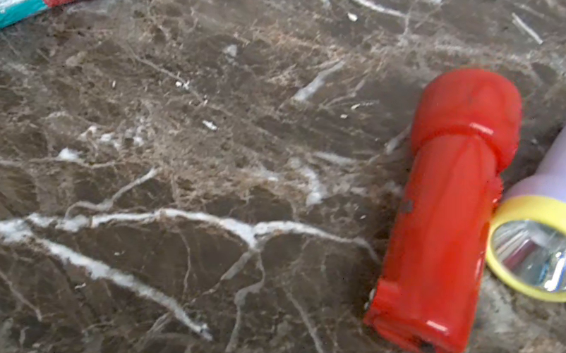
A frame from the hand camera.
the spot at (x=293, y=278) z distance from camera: 20.9 cm
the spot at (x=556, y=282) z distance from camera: 21.8 cm
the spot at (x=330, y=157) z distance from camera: 24.6 cm
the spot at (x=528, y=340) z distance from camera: 22.6 cm
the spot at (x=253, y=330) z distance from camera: 19.3 cm
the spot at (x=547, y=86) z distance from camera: 31.4 cm
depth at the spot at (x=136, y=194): 20.8 cm
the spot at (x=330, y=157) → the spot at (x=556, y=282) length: 10.7 cm
